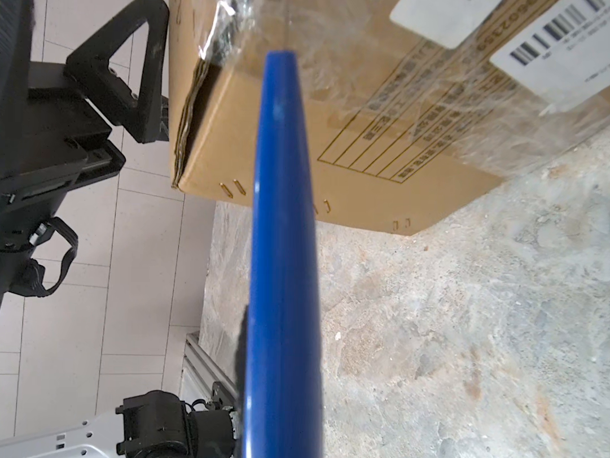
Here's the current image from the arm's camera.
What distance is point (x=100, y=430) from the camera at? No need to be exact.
39 cm

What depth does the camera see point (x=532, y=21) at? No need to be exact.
14 cm

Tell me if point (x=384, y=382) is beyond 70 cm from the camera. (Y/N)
N

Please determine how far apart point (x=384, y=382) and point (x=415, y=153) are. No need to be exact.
17 cm

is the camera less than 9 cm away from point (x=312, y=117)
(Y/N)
N

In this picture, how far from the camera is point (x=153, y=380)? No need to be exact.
73 cm

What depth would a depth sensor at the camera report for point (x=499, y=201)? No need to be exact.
24 cm

